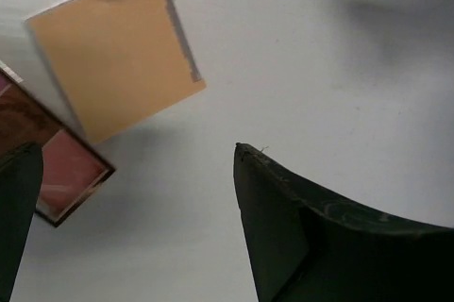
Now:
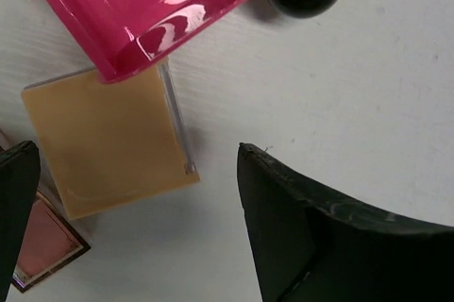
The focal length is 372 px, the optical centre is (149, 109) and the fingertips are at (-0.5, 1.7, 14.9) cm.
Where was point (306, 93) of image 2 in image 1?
out of view
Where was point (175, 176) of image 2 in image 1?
[183, 86]
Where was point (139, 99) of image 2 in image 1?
[141, 15]
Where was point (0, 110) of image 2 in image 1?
[5, 46]
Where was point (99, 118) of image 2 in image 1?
[107, 38]
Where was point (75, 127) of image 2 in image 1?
[84, 52]
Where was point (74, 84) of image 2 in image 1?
[76, 9]
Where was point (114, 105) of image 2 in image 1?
[120, 22]
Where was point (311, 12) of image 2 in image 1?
out of view
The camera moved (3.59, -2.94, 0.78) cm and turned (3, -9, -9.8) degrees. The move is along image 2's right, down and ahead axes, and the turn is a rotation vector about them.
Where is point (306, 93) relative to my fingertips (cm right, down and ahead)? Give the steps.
Match in image 1: out of view, so can't triangulate
Depth ≈ 18.5 cm
Right of the camera = (x - centre x) · depth / focal length = (306 - 149) · 18.5 / 372 = 7.8 cm
Down from the camera = (y - centre y) · depth / focal length = (93 - 109) · 18.5 / 372 = -0.8 cm
From the fingertips = (right, down, depth) - fingertips = (7.8, -0.8, 18.5) - (-0.5, 1.7, 14.9) = (8.3, -2.5, 3.6) cm
Between the fingers? no
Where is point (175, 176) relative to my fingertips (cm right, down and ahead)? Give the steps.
Match in image 1: (183, 86)
Lens distortion: small
Corrected for the turn = (183, 86) rotated by (-3, 9, 9.8) degrees = (245, 116)
Shift in x = 245 - 175 = 70 px
Pixels from centre = 245 - 149 = 96 px
Depth = (focal length · move right - pixels from centre · move ahead) / shift = (372 · 3.59 - 96 · 0.78) / 70 = (1335.48 - 74.88) / 70 = 1260.6 / 70 = 18.0 cm
Right of the camera = (x - centre x) · depth / focal length = (175 - 149) · 18.0 / 372 = 1.3 cm
Down from the camera = (y - centre y) · depth / focal length = (176 - 109) · 18.0 / 372 = 3.2 cm
From the fingertips = (right, down, depth) - fingertips = (1.3, 3.2, 18.0) - (-0.5, 1.7, 14.9) = (1.8, 1.5, 3.1) cm
Between the fingers? no
